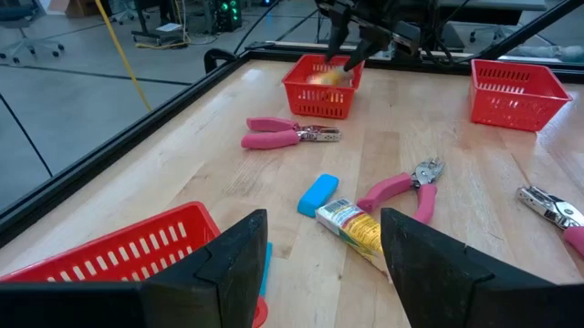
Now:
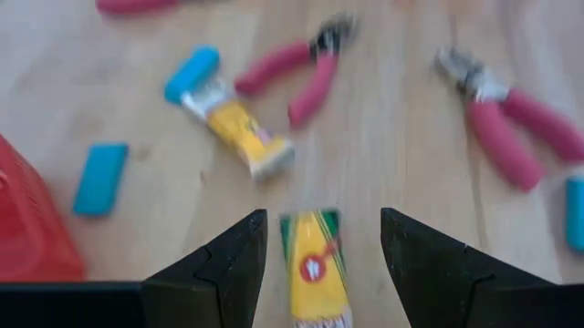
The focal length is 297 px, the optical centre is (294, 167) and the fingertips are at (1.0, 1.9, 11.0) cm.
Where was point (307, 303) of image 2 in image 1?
out of view
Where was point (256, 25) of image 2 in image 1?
[360, 160]
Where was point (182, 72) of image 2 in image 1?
[310, 192]
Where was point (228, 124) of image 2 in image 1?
[367, 231]
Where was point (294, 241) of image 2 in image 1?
out of view
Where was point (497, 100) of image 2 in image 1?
out of view
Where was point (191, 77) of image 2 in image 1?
[320, 196]
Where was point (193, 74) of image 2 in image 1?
[322, 193]
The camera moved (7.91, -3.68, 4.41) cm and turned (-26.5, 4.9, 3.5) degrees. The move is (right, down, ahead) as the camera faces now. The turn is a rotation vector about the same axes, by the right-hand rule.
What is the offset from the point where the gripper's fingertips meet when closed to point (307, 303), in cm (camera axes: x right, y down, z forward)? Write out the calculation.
Match in image 1: out of view, so can't triangulate
Depth ≈ 14.9 cm
Right of the camera = (x − centre x) × depth ÷ focal length = (307 − 294) × 14.9 ÷ 297 = 0.7 cm
Down from the camera = (y − centre y) × depth ÷ focal length = (303 − 167) × 14.9 ÷ 297 = 6.8 cm
Offset = (right, down, depth) − fingertips = (0.7, 6.8, 14.9) − (1.0, 1.9, 11.0) = (-0.3, 4.9, 3.9) cm
If I closed now, would that point be between the fingertips? no
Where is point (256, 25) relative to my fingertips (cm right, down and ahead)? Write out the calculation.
Match in image 1: (360, 160)
Lens distortion: small
With the camera's turn undone = (360, 160) rotated by (26.5, -4.9, -3.5) degrees = (335, 8)
Shift in x = 335 − 256 = 79 px
Pixels from centre = 335 − 294 = 41 px
Depth = (focal length × move right − pixels from centre × move ahead) ÷ shift = (297 × 7.91 − 41 × 4.41) ÷ 79 = (2349.27 − 180.81) ÷ 79 = 2168.46 ÷ 79 = 27.4 cm
Right of the camera ≈ -3.5 cm
Down from the camera ≈ -13.4 cm
Offset = (right, down, depth) − fingertips = (-3.5, -13.4, 27.4) − (1.0, 1.9, 11.0) = (-4.5, -15.3, 16.4) cm
If I closed now, would that point be between the fingertips? no
